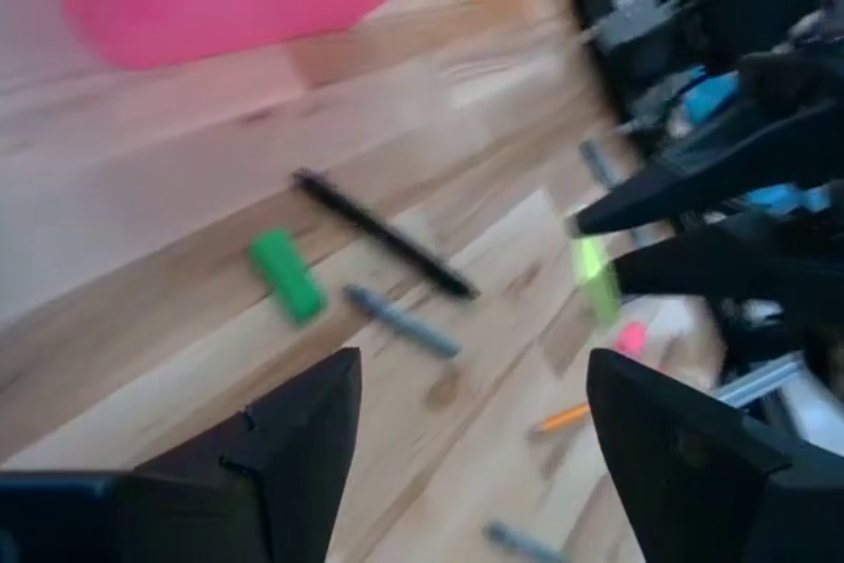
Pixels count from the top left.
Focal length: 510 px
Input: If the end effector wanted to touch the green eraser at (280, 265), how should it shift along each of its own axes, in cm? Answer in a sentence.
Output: It's 9.2 cm left, 2.4 cm down and 15.2 cm forward in the gripper's frame.
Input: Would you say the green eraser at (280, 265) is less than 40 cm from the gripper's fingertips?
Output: yep
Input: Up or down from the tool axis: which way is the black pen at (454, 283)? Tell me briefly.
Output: Go down.
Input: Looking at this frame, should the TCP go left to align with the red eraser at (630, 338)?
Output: nope
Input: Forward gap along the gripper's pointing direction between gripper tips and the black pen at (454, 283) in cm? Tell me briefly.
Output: About 22.1 cm.
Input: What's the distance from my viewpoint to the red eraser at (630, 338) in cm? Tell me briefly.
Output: I'd say 47.8 cm.
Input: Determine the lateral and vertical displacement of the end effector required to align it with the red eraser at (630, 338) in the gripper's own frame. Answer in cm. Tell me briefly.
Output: The gripper should go 17.1 cm right and 15.4 cm down.
